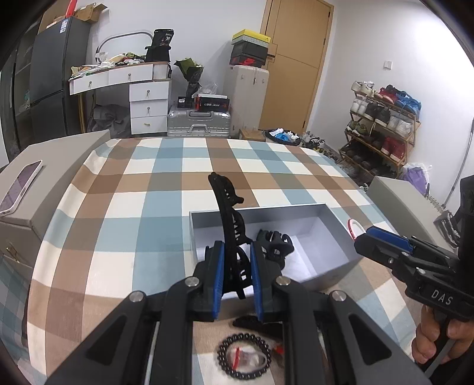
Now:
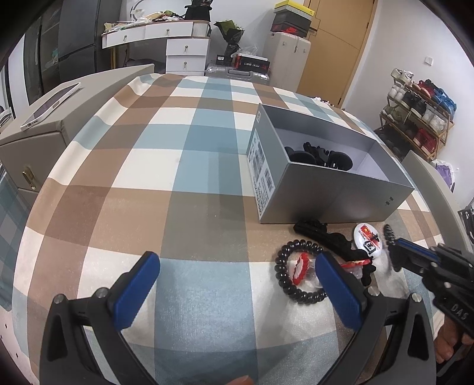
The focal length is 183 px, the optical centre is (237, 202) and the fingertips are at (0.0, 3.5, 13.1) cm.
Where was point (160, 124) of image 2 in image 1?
[114, 219]
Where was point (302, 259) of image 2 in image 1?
[237, 352]
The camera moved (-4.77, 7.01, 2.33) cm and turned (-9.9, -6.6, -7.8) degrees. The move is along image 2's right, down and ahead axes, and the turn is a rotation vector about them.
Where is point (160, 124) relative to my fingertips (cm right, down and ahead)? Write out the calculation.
In image 1: (114, 219)
Lens distortion: too large to triangulate
Depth by eye ≈ 22.6 cm
Right of the camera ≈ -10.9 cm
Down from the camera ≈ -11.0 cm
From the fingertips = (right, down, depth) − fingertips = (-10.9, -11.0, 22.6) − (0.0, 3.5, 13.1) = (-10.9, -14.5, 9.5) cm
Between the fingers? no
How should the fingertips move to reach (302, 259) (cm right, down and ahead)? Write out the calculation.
In image 1: (237, 352)
Lens distortion: too large to triangulate
Depth by eye ≈ 11.6 cm
Right of the camera ≈ 4.5 cm
Down from the camera ≈ 3.9 cm
From the fingertips = (right, down, depth) − fingertips = (4.5, 3.9, 11.6) − (0.0, 3.5, 13.1) = (4.5, 0.4, -1.5) cm
Between the fingers? maybe
